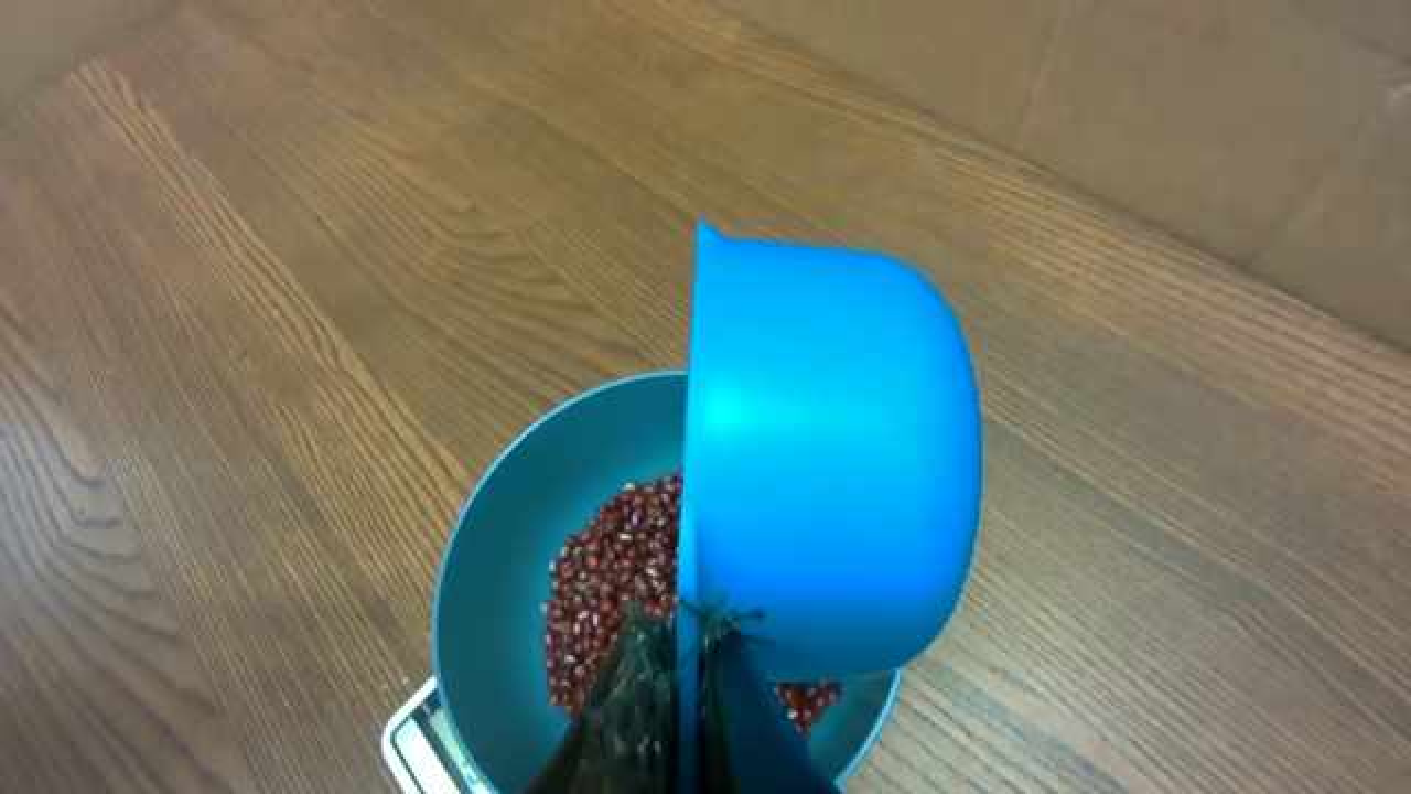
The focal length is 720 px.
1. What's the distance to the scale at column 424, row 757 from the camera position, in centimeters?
31.5 centimeters
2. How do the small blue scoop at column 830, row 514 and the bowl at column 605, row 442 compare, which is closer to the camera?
the small blue scoop
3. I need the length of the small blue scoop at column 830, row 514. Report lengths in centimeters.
7.0 centimeters
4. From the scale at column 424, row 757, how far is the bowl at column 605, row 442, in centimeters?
16.2 centimeters
